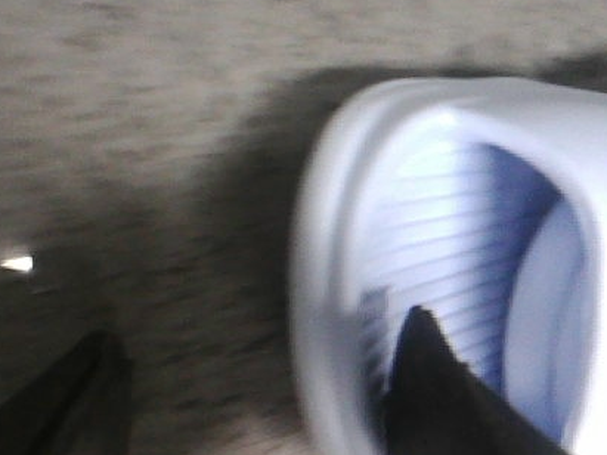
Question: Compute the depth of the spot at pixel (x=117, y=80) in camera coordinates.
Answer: 121 millimeters

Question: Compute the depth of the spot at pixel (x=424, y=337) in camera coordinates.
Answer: 108 millimeters

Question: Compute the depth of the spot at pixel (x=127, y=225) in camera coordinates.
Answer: 125 millimeters

